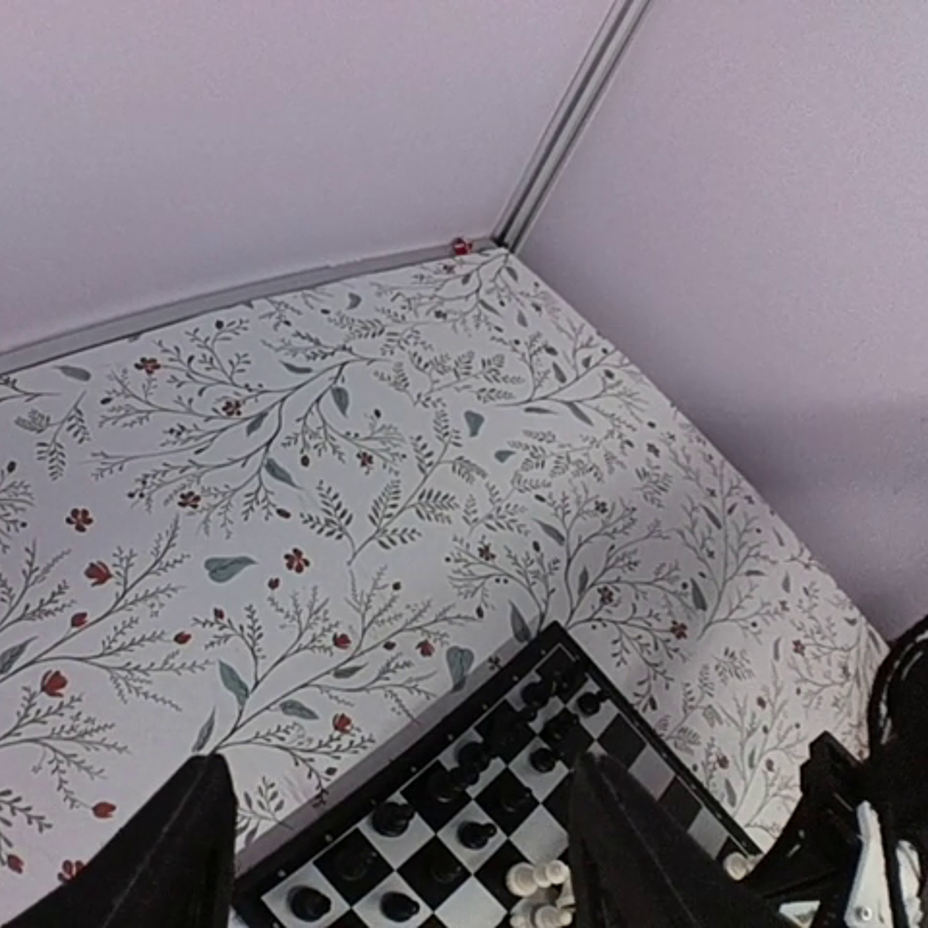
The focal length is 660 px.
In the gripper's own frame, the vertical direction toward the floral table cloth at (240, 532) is down.
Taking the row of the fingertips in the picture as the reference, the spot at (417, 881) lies below it.
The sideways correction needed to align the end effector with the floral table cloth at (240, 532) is 10.4 centimetres to the left.
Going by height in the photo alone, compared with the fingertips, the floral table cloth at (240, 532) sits higher.
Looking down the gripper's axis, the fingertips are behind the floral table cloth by 29.1 centimetres.
